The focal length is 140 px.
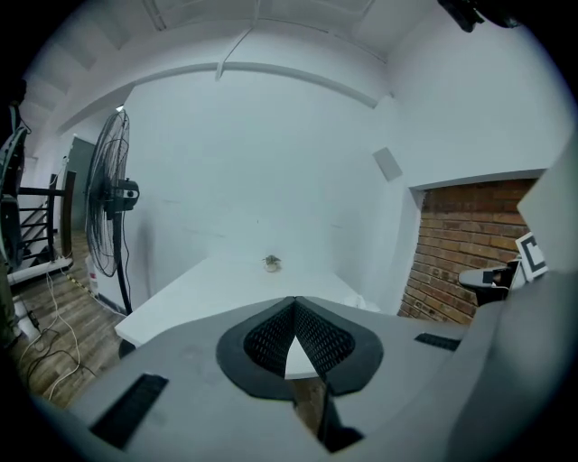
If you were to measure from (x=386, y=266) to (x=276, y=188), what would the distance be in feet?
2.720

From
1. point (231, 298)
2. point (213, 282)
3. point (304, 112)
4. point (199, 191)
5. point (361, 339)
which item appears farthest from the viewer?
point (304, 112)

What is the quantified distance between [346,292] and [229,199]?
29.52 inches

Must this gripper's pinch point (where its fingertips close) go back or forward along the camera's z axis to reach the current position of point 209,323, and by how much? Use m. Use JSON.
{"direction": "back", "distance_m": 0.046}

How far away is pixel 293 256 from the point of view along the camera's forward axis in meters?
0.769

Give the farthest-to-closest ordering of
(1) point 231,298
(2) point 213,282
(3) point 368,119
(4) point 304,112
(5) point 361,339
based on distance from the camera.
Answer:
1. (3) point 368,119
2. (4) point 304,112
3. (2) point 213,282
4. (1) point 231,298
5. (5) point 361,339

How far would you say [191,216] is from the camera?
652 millimetres

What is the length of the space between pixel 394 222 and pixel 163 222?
140.3cm

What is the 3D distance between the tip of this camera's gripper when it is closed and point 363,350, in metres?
0.071

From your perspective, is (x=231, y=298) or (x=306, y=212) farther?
(x=306, y=212)

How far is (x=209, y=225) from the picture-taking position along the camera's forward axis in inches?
26.63

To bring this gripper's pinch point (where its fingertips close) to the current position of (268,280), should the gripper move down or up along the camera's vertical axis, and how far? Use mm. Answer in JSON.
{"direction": "down", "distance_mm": 167}

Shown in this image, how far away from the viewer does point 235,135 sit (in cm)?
65.7

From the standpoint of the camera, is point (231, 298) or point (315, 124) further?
point (315, 124)

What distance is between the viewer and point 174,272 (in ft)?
2.133

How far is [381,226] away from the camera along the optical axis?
0.853 meters

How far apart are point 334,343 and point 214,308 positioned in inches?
15.16

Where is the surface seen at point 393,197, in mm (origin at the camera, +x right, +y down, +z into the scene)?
(688, -230, 780)

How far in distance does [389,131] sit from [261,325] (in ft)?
3.826

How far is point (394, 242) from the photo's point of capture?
732 mm

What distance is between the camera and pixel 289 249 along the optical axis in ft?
2.499

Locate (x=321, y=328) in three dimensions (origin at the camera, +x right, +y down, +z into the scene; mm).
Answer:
(19, 60, 72)

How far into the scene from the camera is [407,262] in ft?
2.397

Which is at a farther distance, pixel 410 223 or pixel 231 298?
pixel 410 223

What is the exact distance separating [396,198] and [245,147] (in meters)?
0.985

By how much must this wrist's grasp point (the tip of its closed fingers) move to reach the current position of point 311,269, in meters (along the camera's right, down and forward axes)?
(0.112, 0.175, 0.683)

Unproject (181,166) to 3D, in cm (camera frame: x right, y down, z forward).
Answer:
(-63.2, -37.4, 61.6)
